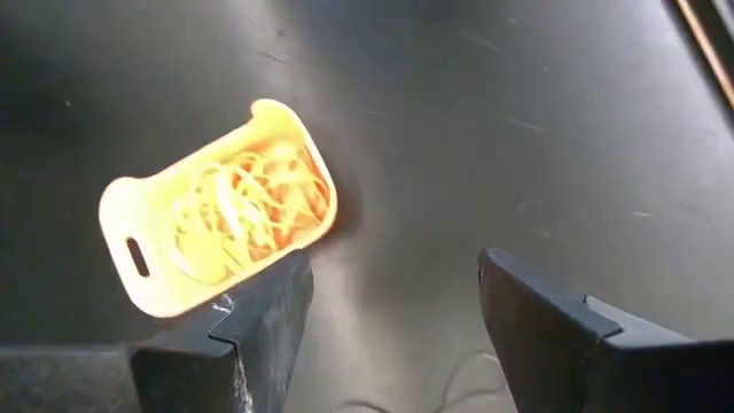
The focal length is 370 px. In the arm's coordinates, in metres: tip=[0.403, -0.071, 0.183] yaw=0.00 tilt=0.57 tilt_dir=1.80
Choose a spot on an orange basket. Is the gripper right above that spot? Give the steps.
Orange basket: at (218, 224)
Going straight down, the gripper lands at: (414, 275)
Error right in the picture ≈ -0.151 m
Error up in the picture ≈ 0.039 m
Picture right, in the arm's axes = (cos(yaw), sin(yaw)) = (cos(0.00), sin(0.00)) = (1.000, 0.000)
Picture up, in the arm's axes = (-sin(yaw), cos(yaw)) = (0.000, 1.000)
Move = error right × picture right + error up × picture up = -0.151 × (1.000, 0.000) + 0.039 × (0.000, 1.000) = (-0.151, 0.039) m
Target = tip + move = (0.403, -0.071) + (-0.151, 0.039) = (0.252, -0.032) m
Distance to move = √((-0.151)² + 0.039²) = 0.156 m
Lined up (within 0.02 m)? 0.156 ≥ 0.02, so no
